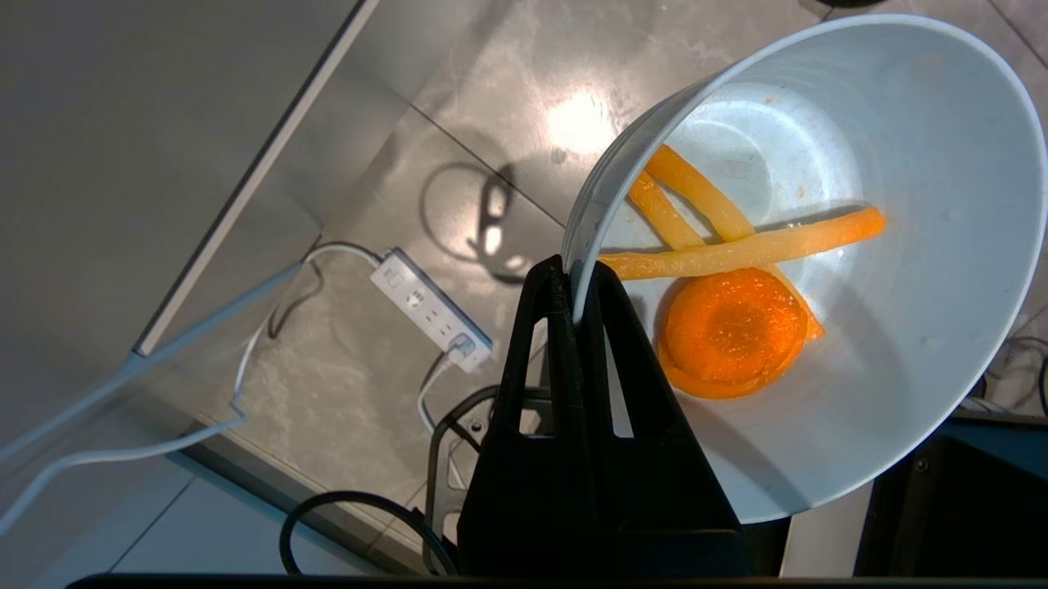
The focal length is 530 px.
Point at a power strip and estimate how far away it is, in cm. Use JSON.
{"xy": [402, 281], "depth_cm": 78.5}
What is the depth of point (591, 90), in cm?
74.3
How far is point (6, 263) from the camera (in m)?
0.188
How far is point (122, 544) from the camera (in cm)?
64.8
